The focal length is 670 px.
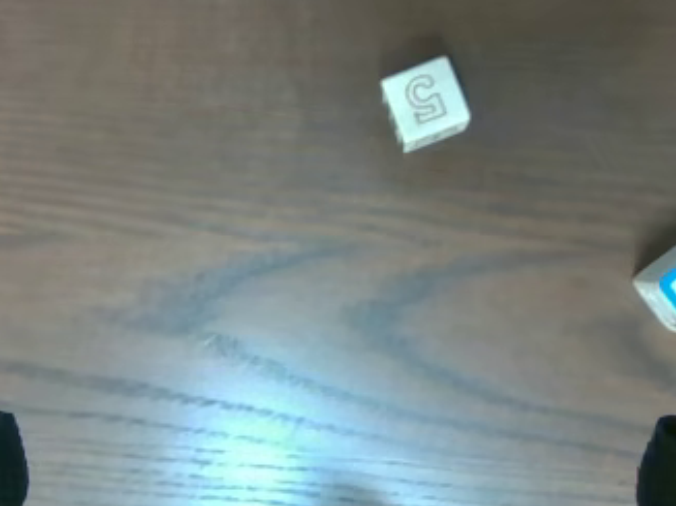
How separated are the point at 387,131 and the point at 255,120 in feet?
0.208

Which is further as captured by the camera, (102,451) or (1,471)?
(102,451)

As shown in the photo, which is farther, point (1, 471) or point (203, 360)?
point (203, 360)

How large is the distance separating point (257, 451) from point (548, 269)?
159mm

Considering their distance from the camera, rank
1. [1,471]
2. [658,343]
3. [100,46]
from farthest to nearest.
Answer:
[100,46], [658,343], [1,471]

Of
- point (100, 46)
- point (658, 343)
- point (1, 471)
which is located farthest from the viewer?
point (100, 46)

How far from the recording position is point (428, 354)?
312 mm

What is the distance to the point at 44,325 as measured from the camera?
327 mm

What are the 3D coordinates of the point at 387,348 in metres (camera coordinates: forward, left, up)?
(0.314, -0.023, -0.043)

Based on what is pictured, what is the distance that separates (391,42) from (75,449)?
0.809 feet

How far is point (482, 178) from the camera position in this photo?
31.0 cm

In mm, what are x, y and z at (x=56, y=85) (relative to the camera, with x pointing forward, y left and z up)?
(326, 140, 83)

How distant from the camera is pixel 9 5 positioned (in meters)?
0.328

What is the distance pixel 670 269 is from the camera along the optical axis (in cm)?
27.8

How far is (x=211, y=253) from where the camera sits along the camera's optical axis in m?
0.320

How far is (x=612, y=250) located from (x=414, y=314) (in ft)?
0.308

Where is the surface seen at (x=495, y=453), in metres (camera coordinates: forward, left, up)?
(0.310, -0.071, -0.090)

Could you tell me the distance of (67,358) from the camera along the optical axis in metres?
0.326

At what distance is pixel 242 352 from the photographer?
0.319 m

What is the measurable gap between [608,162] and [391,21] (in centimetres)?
11.9

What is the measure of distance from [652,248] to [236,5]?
8.85 inches

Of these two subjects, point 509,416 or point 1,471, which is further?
point 509,416

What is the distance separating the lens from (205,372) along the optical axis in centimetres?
32.1
